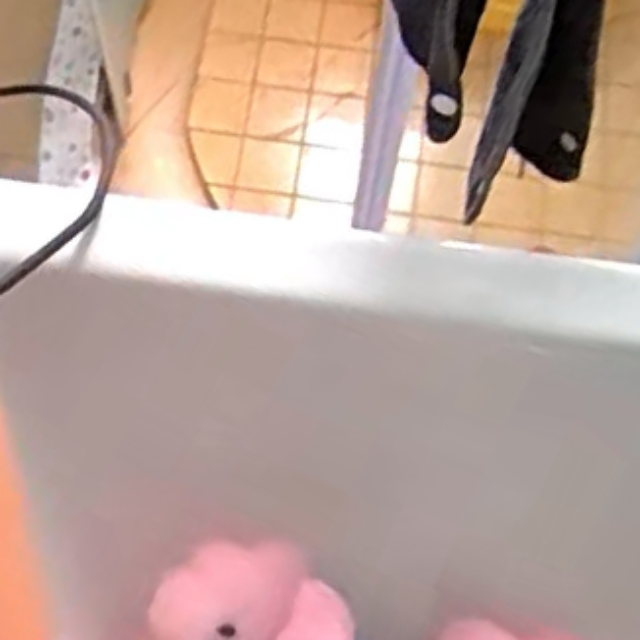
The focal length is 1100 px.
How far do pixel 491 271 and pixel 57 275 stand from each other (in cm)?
16.5

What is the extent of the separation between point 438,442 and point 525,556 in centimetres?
6.0

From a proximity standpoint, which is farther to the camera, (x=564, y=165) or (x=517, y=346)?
(x=564, y=165)

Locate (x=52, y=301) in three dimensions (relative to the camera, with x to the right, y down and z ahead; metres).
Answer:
(-0.104, -0.007, 0.421)

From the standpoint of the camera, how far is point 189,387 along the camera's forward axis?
434 mm

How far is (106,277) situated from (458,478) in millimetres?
159

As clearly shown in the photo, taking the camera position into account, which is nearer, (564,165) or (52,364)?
(52,364)

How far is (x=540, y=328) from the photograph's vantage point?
42.3 cm

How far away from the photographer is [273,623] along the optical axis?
17.10 inches

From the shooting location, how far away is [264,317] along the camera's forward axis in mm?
426

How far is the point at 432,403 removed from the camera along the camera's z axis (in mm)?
436

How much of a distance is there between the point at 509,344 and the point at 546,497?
0.07 m

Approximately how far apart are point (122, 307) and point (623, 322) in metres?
0.19

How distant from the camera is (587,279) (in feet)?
1.37

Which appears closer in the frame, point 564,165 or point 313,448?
point 313,448

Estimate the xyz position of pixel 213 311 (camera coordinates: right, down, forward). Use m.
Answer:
(-0.041, -0.003, 0.424)

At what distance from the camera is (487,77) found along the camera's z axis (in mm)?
564

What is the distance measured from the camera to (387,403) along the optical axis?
43.6 centimetres

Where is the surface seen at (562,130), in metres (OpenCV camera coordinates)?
(0.128, -0.101, 0.585)

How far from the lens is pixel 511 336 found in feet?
1.39

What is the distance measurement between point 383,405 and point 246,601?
93 mm
